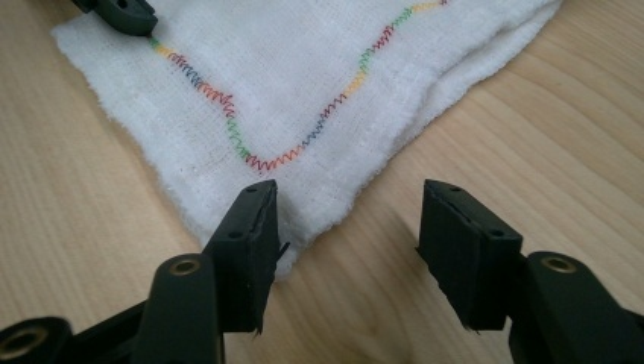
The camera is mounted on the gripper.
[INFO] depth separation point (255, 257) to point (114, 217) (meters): 0.044
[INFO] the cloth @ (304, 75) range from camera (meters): 0.125
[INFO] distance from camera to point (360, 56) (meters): 0.126
